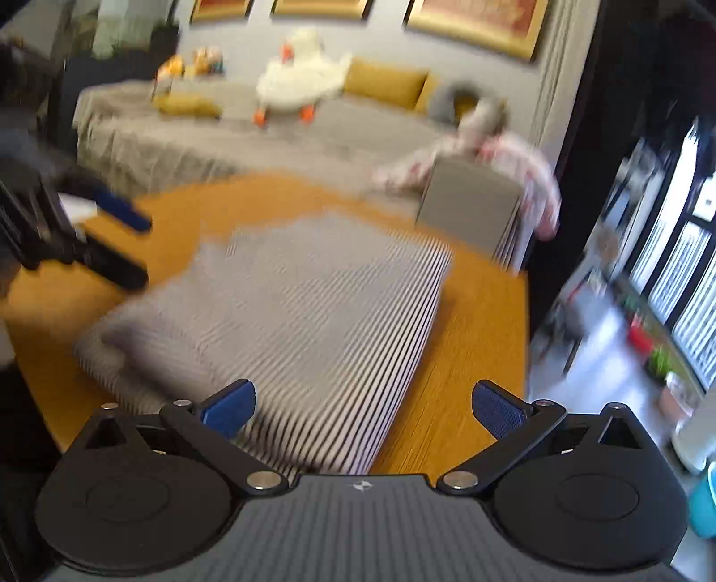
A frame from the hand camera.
- Tell me if the surface at 397,109 is beyond 3 m from the camera. (yes/no)
= No.
- From the camera, how far is the surface at 528,82? [meters] Number only.
= 1.16
- what's the real distance the surface at 580,250 to the surface at 618,268
[meters] Number only.
= 2.54
- What distance is the surface at 124,150 from the camera at? [meters] Number only.
= 1.20
- How far from the camera would you say the surface at 580,250 is? [meters] Number only.
= 1.14
